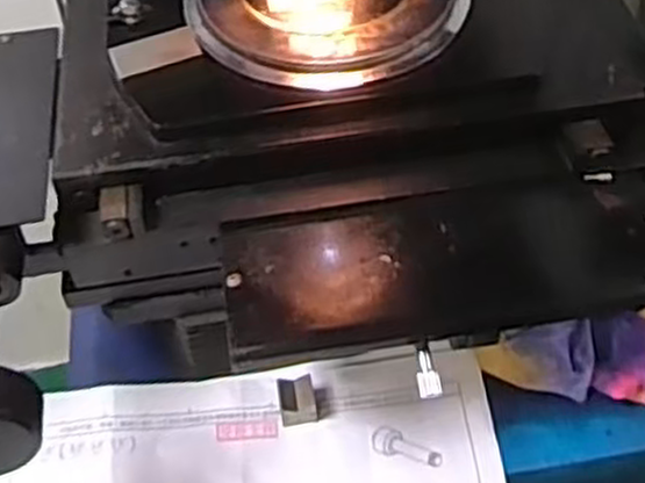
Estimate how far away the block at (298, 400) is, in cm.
50.4
